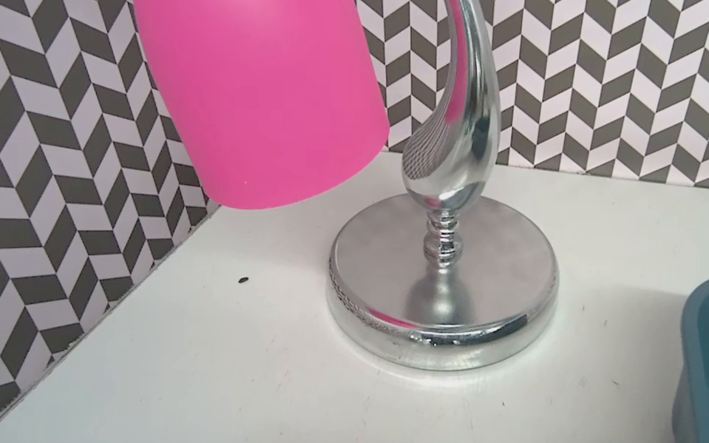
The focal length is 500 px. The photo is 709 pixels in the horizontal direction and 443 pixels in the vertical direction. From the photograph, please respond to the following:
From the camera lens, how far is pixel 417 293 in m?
0.28

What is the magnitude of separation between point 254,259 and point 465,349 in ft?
0.54

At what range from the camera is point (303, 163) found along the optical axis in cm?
18.2

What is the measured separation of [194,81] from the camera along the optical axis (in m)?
0.17

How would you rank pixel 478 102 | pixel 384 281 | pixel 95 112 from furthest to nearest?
pixel 95 112 → pixel 384 281 → pixel 478 102

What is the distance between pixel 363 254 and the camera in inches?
12.52

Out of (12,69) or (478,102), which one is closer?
(478,102)

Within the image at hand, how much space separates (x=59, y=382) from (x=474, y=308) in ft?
0.74

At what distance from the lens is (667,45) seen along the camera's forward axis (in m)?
0.38

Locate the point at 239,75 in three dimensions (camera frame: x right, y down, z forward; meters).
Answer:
(-0.036, -0.045, 0.167)

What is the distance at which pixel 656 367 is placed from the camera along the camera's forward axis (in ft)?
0.85

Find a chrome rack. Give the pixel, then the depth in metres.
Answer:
(442, 300), 0.278 metres

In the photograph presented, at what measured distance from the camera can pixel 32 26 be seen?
322 mm

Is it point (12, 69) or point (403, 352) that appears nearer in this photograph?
point (403, 352)

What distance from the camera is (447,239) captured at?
0.974 ft

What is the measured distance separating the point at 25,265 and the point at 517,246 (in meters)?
0.31

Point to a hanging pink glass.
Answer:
[252, 24]

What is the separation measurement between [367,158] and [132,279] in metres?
0.30

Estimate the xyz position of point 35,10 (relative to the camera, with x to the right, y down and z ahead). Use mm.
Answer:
(-190, -120, 321)
